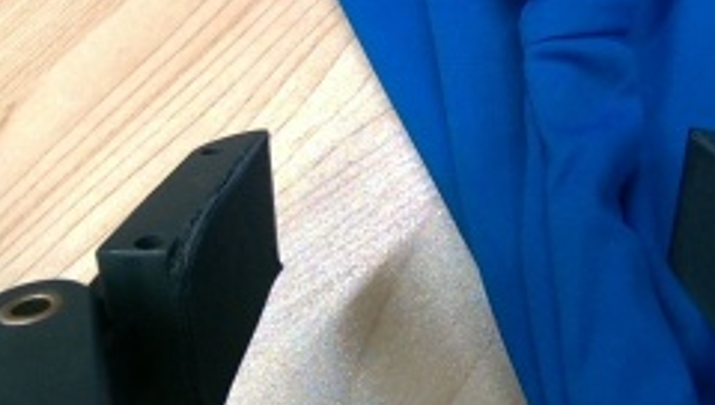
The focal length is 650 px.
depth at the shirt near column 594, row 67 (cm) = 10
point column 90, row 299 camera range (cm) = 7
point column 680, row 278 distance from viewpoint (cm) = 9
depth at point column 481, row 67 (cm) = 11
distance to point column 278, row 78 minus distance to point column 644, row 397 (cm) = 6
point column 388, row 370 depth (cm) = 11
